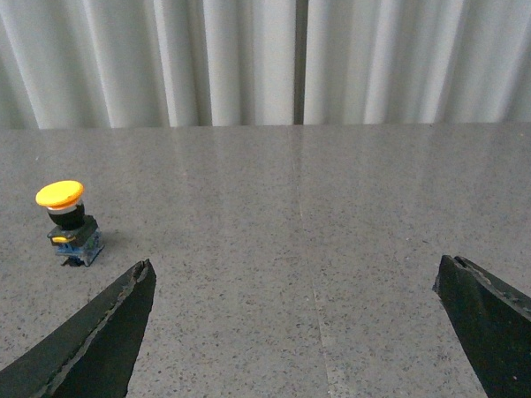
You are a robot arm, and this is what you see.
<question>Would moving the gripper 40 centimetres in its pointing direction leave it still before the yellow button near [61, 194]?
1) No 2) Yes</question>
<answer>1</answer>
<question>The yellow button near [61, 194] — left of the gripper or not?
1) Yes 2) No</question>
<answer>1</answer>
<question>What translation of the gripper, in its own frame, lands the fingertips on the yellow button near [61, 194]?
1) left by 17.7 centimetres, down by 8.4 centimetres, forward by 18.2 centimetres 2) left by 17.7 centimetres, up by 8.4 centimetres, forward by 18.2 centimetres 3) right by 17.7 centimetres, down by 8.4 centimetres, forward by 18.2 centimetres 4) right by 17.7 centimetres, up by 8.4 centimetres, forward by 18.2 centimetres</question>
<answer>1</answer>
